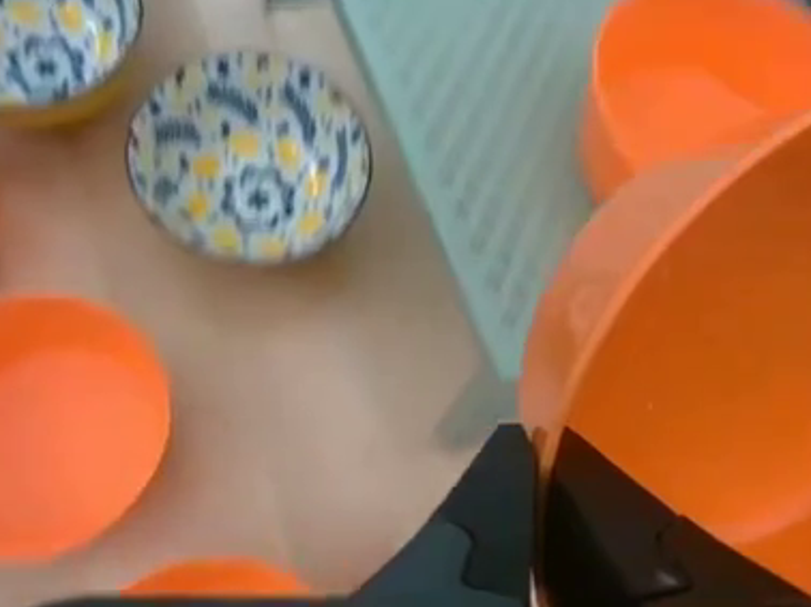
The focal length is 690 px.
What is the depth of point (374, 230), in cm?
41.6
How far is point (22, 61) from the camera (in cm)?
38.9
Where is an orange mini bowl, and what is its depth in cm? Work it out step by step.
Location: (22, 404)
Opposite edges: (20, 297), (20, 560)
Size in pixels = 560 - 297 = 263 px
True size: about 12.2 cm
Distance from the camera = focal length * true size / size in pixels = 690 * 12.2 / 263 = 32.0 cm
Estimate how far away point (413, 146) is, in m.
0.277
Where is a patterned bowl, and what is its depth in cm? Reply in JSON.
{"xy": [13, 39], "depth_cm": 38.9}
